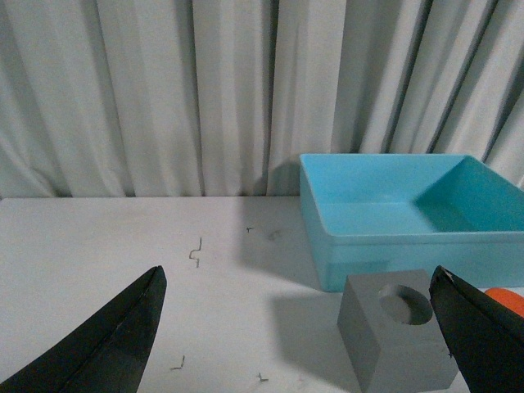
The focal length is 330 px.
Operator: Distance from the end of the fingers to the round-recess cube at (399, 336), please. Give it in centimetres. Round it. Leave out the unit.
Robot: 23
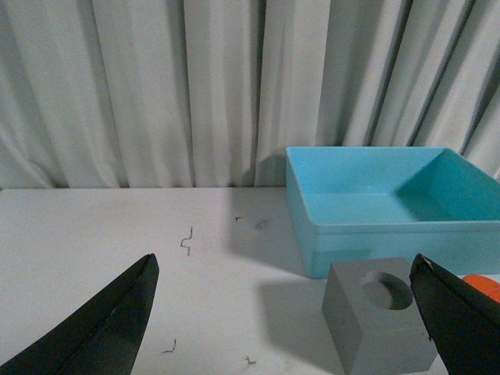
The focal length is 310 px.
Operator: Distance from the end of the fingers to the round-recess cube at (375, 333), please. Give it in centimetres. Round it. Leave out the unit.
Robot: 22
